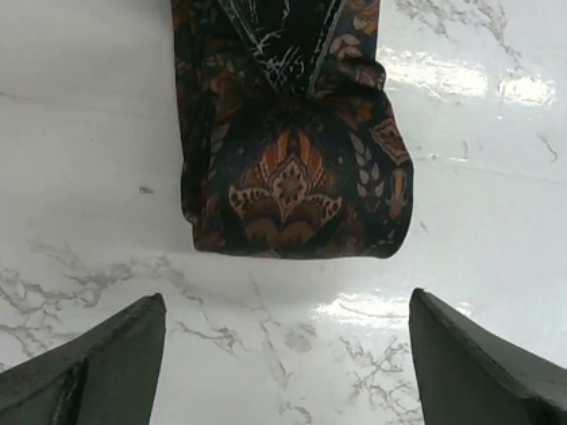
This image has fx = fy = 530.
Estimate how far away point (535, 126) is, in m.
0.21
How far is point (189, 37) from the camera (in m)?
0.18
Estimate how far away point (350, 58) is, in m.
0.19
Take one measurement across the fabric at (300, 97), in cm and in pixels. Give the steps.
Real size ~ 7.2 cm
Opposite edges: (178, 105), (384, 93)
Size in the image = sqrt((384 - 178)**2 + (105 - 93)**2) = 206 px
